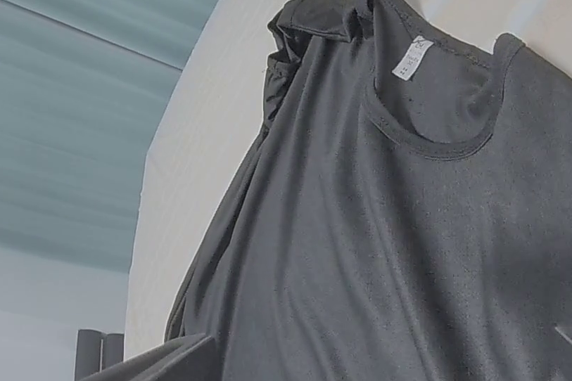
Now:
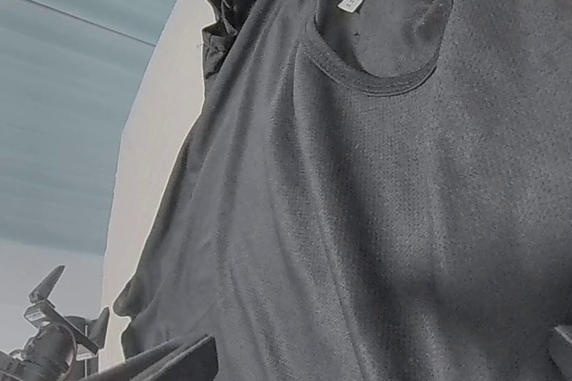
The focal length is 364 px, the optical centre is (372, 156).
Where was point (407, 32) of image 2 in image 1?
[458, 106]
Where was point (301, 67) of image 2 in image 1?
[365, 128]
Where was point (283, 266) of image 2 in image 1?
[347, 297]
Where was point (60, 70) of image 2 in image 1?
[84, 89]
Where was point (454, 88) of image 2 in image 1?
[502, 164]
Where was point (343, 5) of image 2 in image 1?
[397, 71]
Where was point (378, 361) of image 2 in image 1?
[441, 374]
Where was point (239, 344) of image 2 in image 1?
[300, 363]
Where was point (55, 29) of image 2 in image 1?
[81, 50]
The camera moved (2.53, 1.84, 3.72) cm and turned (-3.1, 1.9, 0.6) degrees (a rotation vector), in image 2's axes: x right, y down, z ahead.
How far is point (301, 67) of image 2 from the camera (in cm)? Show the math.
Match in image 1: (365, 128)
Lens distortion: small
With the camera's turn undone = (365, 128) rotated by (3.1, -1.9, -0.6) degrees = (352, 108)
Shift in x = 352 - 301 = 51 px
Pixels from centre = 352 - 372 = -20 px
Depth = (focal length * move right - pixels from centre * move ahead) / shift = (364 * 2.53 - (-20) * 3.72) / 51 = (920.92 - (-74.4)) / 51 = 995.32 / 51 = 19.5 cm
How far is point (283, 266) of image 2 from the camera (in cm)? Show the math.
Match in image 1: (347, 297)
Lens distortion: small
With the camera's turn undone = (347, 297) rotated by (3.1, -1.9, -0.6) degrees = (337, 275)
Shift in x = 337 - 283 = 54 px
Pixels from centre = 337 - 372 = -35 px
Depth = (focal length * move right - pixels from centre * move ahead) / shift = (364 * 2.53 - (-35) * 3.72) / 54 = (920.92 - (-130.2)) / 54 = 1051.12 / 54 = 19.5 cm
